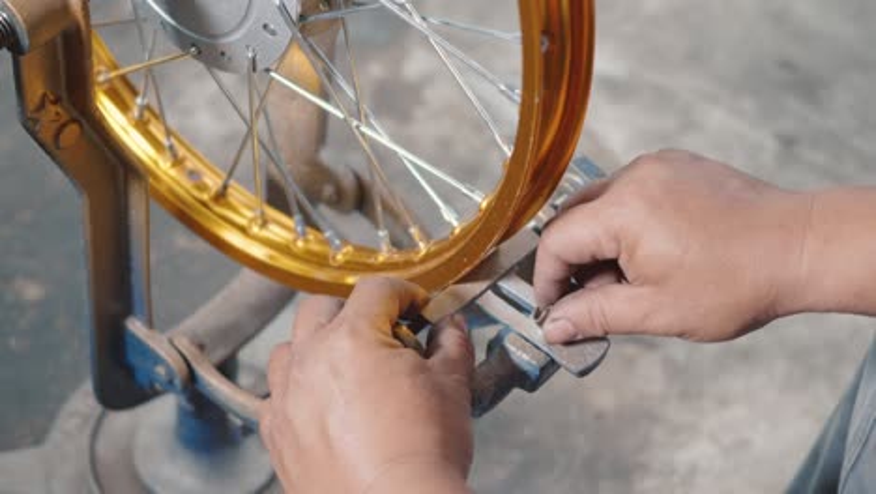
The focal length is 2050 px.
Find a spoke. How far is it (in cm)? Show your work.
Location: (367, 148)
Endpoints: (341, 19), (388, 249)
Span in pixels = √((388 − 341)² + (249 − 19)²) = 235 px
Physical span ≈ 12.0 cm
Distance = focal length × physical span / span in pixels = 2050 × 12.0 / 235 = 104.7 cm
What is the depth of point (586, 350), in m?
0.911
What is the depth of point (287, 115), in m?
1.049
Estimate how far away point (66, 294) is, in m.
1.344
